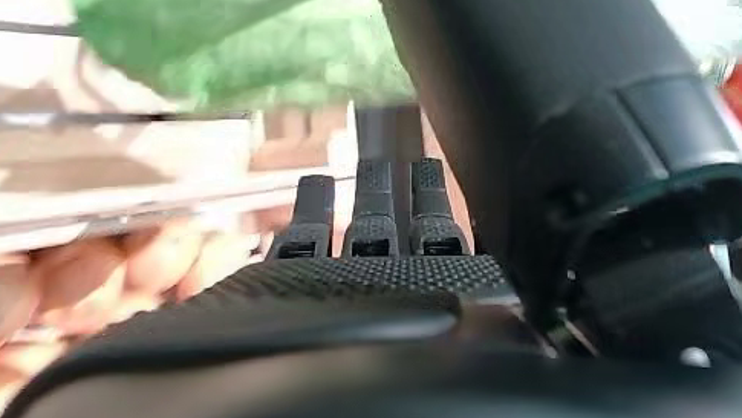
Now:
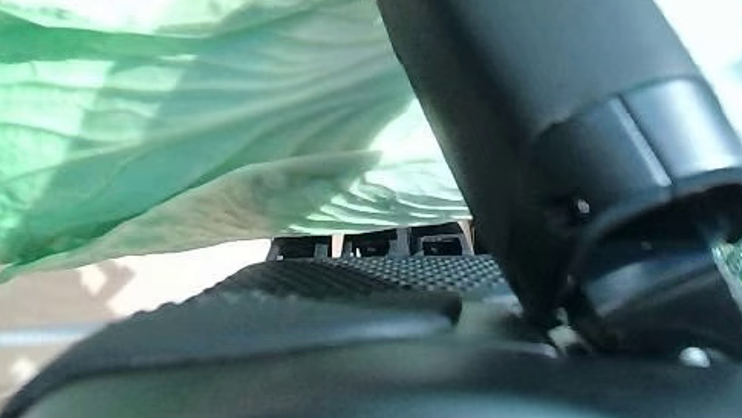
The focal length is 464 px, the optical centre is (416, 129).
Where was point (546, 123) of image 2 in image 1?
moved
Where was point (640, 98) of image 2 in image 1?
moved
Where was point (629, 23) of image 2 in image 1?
on the gripper
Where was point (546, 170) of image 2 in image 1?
on the gripper
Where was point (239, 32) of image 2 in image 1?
out of view
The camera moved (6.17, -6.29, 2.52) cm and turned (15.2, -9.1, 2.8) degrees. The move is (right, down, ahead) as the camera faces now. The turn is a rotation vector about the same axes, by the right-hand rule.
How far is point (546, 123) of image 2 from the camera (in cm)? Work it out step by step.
Same point in image 1: it moved, so can't triangulate
Estimated depth ≈ 5.5 cm
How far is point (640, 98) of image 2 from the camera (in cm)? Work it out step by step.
Same point in image 1: it moved, so can't triangulate
Estimated depth ≈ 5.4 cm
